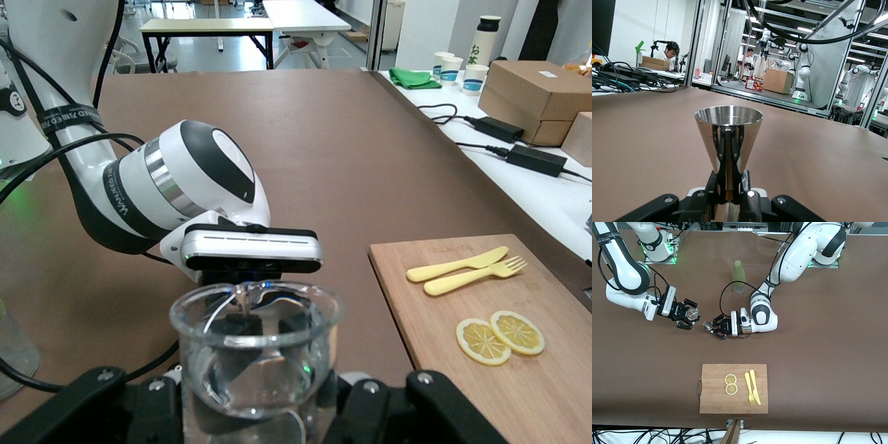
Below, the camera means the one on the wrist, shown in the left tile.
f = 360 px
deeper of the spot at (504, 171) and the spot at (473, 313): the spot at (504, 171)
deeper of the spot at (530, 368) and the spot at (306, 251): the spot at (530, 368)
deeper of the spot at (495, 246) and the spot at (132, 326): the spot at (495, 246)
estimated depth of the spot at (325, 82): 125.2 cm
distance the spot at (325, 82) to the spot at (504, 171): 70.6 cm
